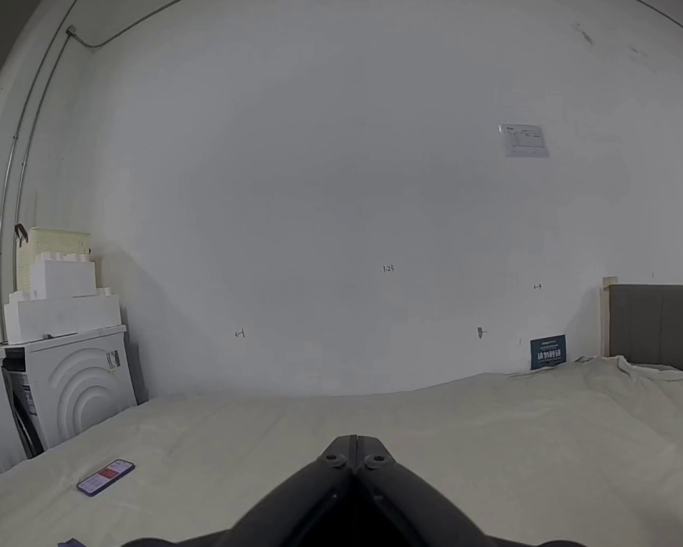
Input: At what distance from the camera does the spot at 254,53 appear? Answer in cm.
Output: 128 cm.
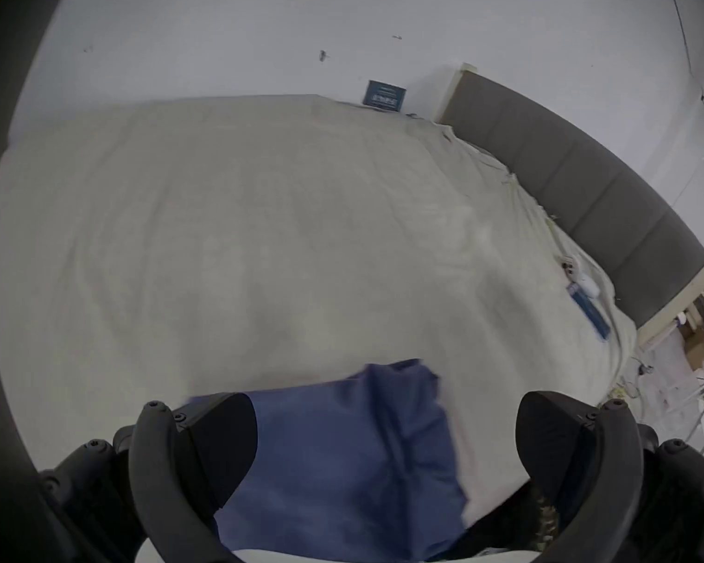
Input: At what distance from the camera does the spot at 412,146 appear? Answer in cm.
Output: 67 cm.
